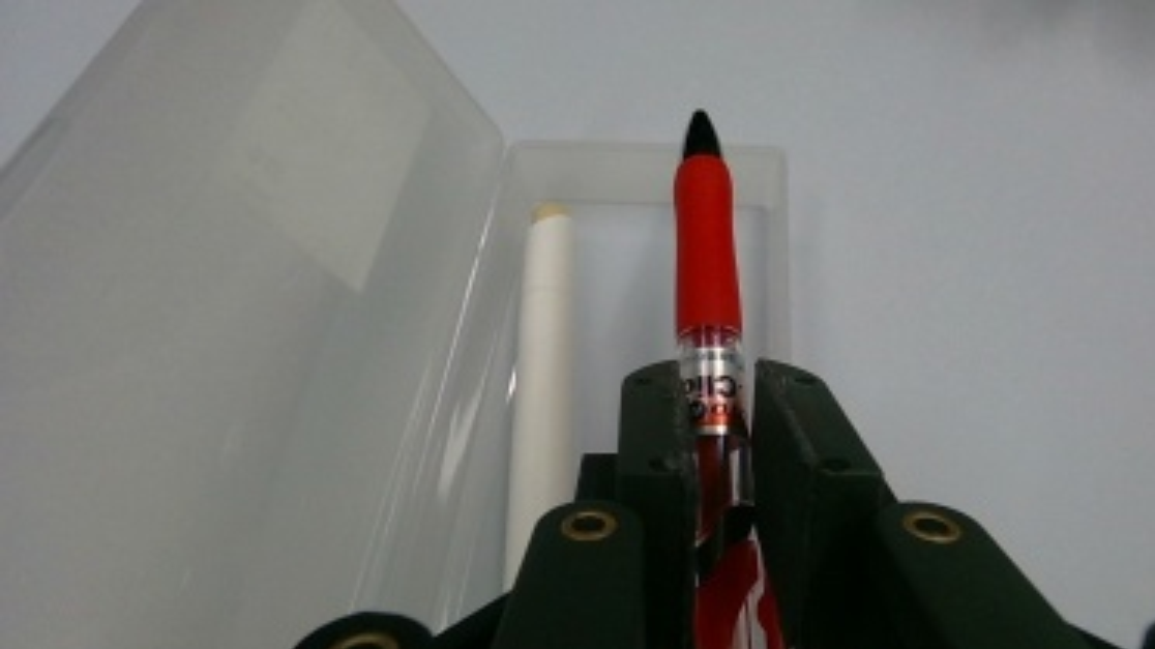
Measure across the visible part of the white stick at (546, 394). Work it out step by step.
Physical span ≈ 1.2 cm
Opposite edges: (517, 393), (570, 396)
Span in pixels = sqrt((570 - 517)^2 + (396 - 393)^2) = 53 px
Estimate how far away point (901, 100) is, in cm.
20.8
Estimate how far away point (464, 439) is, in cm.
15.6
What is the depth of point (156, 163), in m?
0.10
